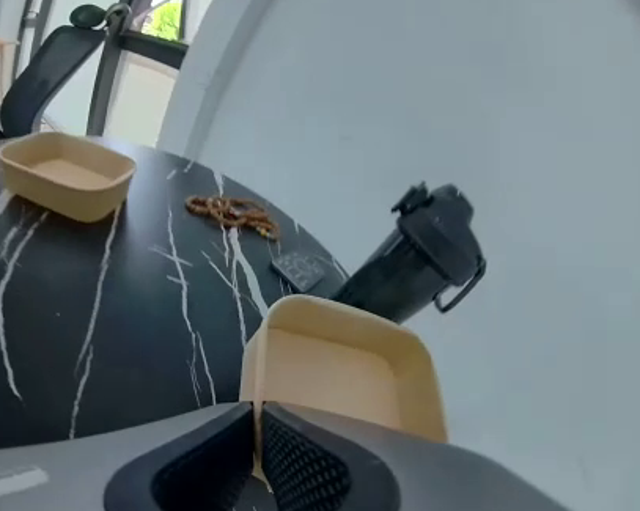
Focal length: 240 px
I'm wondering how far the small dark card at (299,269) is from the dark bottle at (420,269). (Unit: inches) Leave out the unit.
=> 7.7
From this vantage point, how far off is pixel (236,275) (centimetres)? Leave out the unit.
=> 28.3
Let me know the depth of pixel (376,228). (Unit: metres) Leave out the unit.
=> 0.483
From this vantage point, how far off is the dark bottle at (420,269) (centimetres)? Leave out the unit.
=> 21.6
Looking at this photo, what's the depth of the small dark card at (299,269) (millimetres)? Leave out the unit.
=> 367
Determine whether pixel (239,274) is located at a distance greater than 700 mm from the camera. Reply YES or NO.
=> NO.
